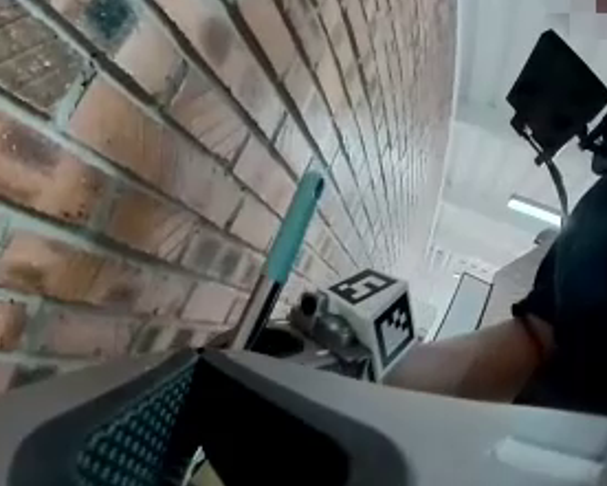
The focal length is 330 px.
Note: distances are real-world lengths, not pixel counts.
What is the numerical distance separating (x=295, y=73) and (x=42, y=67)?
0.311 meters

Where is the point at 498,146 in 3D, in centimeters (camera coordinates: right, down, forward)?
(190.6, -84.6, 309.3)

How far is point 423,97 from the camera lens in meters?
1.162

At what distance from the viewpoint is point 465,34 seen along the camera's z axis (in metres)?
2.029

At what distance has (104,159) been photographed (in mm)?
212

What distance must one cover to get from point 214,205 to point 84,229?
0.156 meters

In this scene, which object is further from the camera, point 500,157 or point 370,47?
point 500,157

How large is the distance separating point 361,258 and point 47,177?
42.17 inches

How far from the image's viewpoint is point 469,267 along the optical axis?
18.858 feet

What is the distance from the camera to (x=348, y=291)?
332 mm

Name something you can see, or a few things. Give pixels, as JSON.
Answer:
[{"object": "teal handle", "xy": [287, 245]}]

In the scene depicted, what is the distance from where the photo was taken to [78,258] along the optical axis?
22.7cm

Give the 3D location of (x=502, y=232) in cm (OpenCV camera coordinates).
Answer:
(276.5, -8.0, 461.0)

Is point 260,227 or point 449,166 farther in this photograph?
point 449,166

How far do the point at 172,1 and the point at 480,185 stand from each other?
4385 mm

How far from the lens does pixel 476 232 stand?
16.646 feet

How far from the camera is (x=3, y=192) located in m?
0.153

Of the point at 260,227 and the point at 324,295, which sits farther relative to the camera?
the point at 260,227
